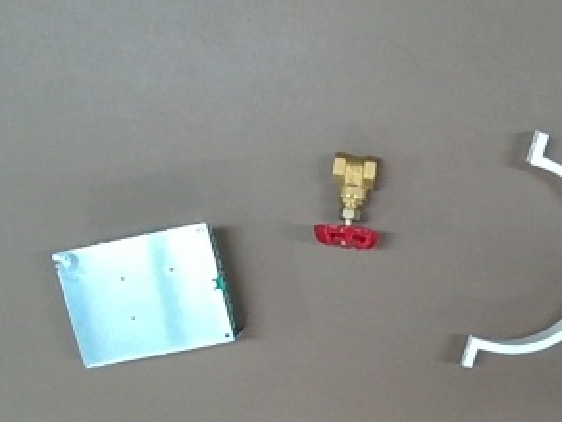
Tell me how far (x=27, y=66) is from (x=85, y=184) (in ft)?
0.34

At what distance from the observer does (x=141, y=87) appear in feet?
2.09

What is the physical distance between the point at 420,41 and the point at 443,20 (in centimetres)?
2.4

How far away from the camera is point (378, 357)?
62.8cm

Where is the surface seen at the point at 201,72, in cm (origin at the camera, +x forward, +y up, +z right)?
(62.9, 11.1, -6.2)

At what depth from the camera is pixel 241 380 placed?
65.0 cm

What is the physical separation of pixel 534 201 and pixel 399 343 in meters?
0.16

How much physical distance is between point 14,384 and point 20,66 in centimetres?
27.4

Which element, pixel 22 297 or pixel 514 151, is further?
pixel 22 297

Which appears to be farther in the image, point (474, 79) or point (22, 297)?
point (22, 297)

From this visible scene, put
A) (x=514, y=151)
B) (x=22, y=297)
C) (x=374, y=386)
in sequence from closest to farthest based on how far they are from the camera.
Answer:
(x=514, y=151) → (x=374, y=386) → (x=22, y=297)

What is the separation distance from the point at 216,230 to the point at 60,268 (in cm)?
12.8

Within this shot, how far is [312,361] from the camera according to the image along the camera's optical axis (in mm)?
638

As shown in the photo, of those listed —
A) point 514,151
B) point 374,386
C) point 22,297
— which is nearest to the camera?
point 514,151

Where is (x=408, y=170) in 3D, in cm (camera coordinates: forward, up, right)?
(60.7, 3.3, 10.6)

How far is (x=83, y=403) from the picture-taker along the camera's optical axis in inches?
26.63

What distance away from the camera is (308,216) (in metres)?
0.62

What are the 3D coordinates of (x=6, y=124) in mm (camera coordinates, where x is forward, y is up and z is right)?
(661, 70, -225)

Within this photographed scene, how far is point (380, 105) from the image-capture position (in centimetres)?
60.6

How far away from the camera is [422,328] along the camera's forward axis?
0.62 meters

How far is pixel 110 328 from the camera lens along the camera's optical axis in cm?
62.4

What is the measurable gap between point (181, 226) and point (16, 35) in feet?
0.67
